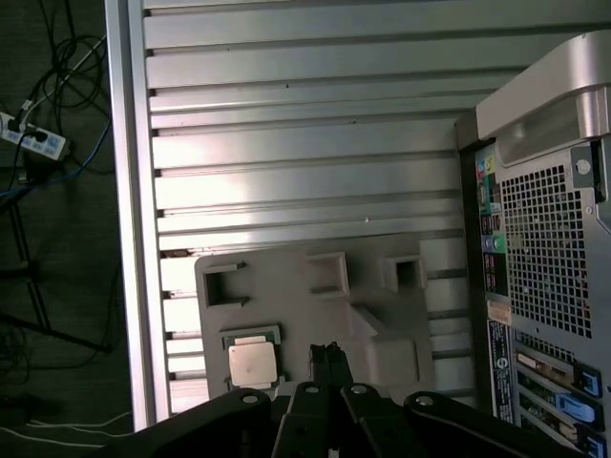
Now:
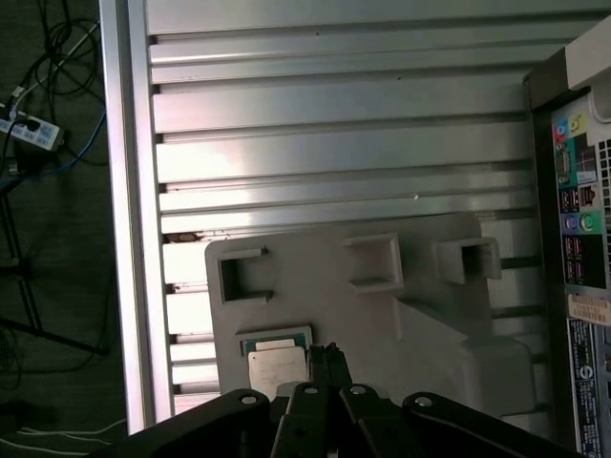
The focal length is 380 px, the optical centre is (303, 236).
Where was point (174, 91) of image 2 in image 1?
[169, 134]
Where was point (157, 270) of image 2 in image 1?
[155, 280]
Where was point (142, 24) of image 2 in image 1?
[143, 79]
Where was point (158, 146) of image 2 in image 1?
[156, 179]
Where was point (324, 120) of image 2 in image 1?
[291, 158]
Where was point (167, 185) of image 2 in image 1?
[164, 211]
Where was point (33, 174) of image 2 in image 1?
[41, 182]
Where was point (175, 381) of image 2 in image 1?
[170, 370]
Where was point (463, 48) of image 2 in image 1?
[406, 97]
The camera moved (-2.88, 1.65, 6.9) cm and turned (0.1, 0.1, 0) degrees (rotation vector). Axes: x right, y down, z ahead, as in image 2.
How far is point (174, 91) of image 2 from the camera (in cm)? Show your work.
Same point in image 1: (169, 134)
Lens distortion: small
Without the rotation = (169, 134) rotated by (-0.1, -0.1, 0) degrees = (168, 135)
Disparity in y = 135 - 91 = 44 px
Pixels from centre = 135 - 236 = -101 px
Depth = (focal length * move down - pixels from centre * move ahead) / disparity = (380 * 1.65 - (-101) * 6.9) / 44 = (627 - (-696.9)) / 44 = 1323.9 / 44 = 30.1 cm
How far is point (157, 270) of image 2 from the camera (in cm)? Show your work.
Same point in image 1: (155, 280)
Lens distortion: small
Without the rotation = (155, 280) rotated by (-0.1, -0.1, 0) degrees = (154, 281)
Disparity in y = 281 - 270 = 11 px
Pixels from centre = 281 - 236 = 45 px
Depth = (focal length * move down - pixels from centre * move ahead) / disparity = (380 * 1.65 - 45 * 6.9) / 11 = (627 - 310.5) / 11 = 316.5 / 11 = 28.8 cm
